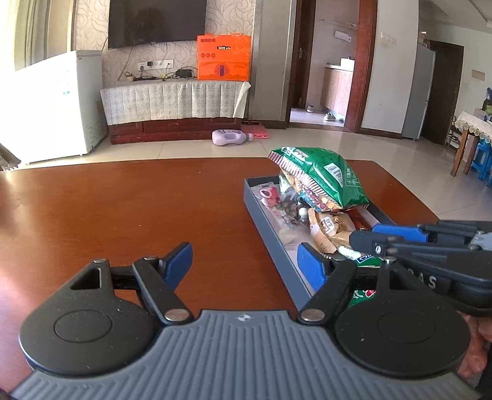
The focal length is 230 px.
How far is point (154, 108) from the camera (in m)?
1.715
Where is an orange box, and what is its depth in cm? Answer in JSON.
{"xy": [224, 58], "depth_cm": 159.2}
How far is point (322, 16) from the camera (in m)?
2.806
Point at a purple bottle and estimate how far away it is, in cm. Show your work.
Location: (230, 137)
Edges: (211, 138), (252, 136)
Apparent size = sqrt((252 - 211)**2 + (138 - 136)**2) = 41 px
Actual size ~ 34.7 cm
Depth = focal length * actual size / apparent size = 230 * 34.7 / 41 = 194.7 cm
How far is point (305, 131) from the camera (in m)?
2.436
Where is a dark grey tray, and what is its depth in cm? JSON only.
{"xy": [267, 215], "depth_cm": 30.0}
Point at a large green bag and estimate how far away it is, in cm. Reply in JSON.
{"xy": [323, 175], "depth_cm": 25.2}
